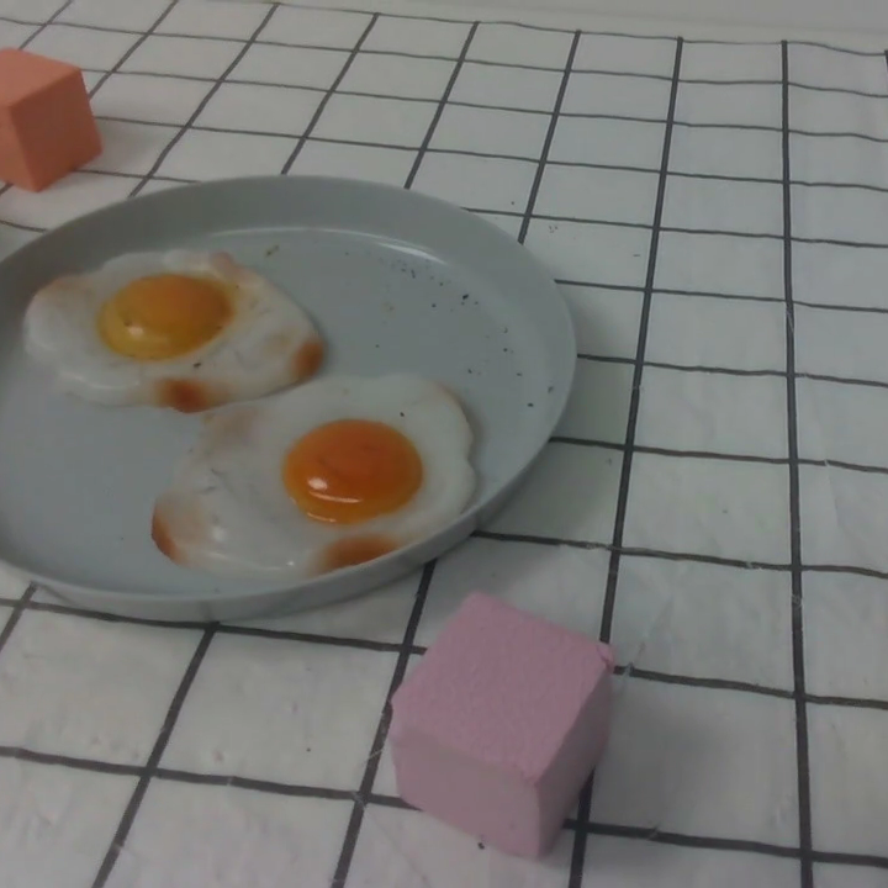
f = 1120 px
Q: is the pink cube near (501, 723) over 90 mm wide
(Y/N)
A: N
